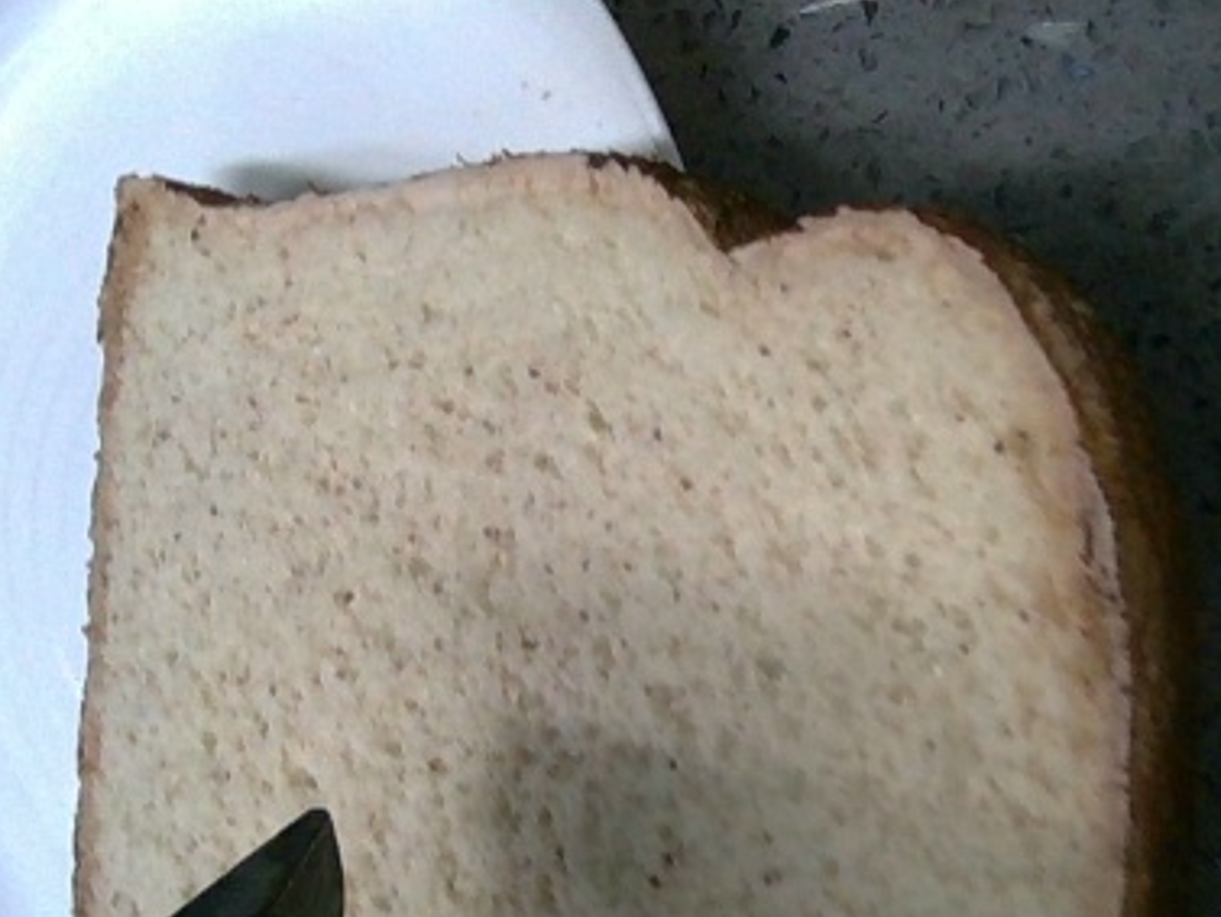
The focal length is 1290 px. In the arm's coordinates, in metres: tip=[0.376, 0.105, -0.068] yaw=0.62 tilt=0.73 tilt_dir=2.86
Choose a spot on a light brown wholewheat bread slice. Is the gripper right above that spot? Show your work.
Light brown wholewheat bread slice: at (681, 565)
Spot straight below the gripper: (838, 846)
Gap right in the image: about -0.014 m
Gap up in the image: about 0.021 m
Image right, in the arm's axes = (cos(yaw), sin(yaw)) = (cos(0.62), sin(0.62)) = (0.814, 0.581)
Image up, in the arm's axes = (-sin(yaw), cos(yaw)) = (-0.581, 0.814)
Move = gap right * image right + gap up * image up = -0.014 * (0.814, 0.581) + 0.021 * (-0.581, 0.814) = (-0.024, 0.009) m
New position = tip + move = (0.376, 0.105) + (-0.024, 0.009) = (0.352, 0.114) m
Distance to move = sqrt((-0.024)^2 + 0.009^2) = 0.026 m
Lined up (within 0.02 m)? 0.026 >= 0.02, so no
